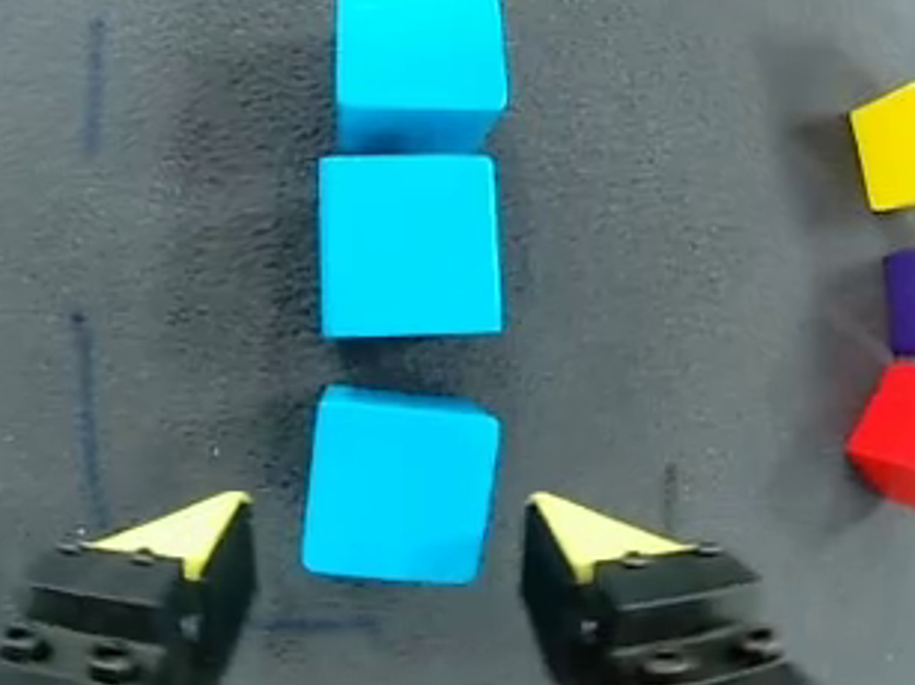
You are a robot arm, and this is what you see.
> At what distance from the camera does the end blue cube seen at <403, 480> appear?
0.099 m
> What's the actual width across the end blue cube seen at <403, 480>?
0.031 m
